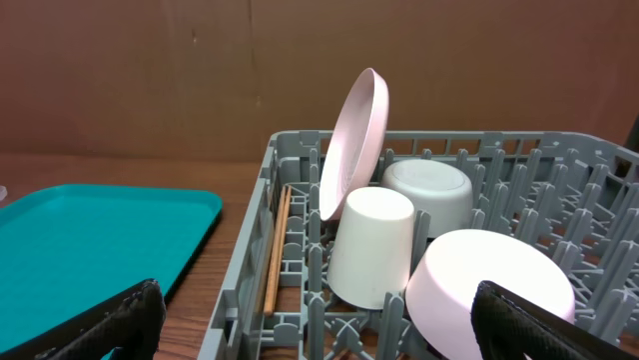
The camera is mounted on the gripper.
Operator: Looking at this photo, is pixel (x=612, y=97) or pixel (x=424, y=171) farther from where the picture was taken?
[a] pixel (x=424, y=171)
[b] pixel (x=612, y=97)
Robot: [b] pixel (x=612, y=97)
Operator: Kindly provide the distance between pixel (x=90, y=89) and pixel (x=229, y=82).
[a] 1.289 m
[b] 0.278 m
[c] 0.598 m
Robot: [b] 0.278 m
Operator: distance from camera to pixel (x=229, y=82)?
[a] 0.581 m
[b] 1.142 m
Robot: [a] 0.581 m
Operator: For this image, determine the depth of pixel (x=424, y=23).
[a] 0.517 m
[b] 0.280 m
Robot: [a] 0.517 m
Operator: When you look at this picture and think about how far things are from the camera, which would you say is nearer, pixel (x=88, y=115) or pixel (x=212, y=291)?
[a] pixel (x=212, y=291)
[b] pixel (x=88, y=115)
Robot: [a] pixel (x=212, y=291)
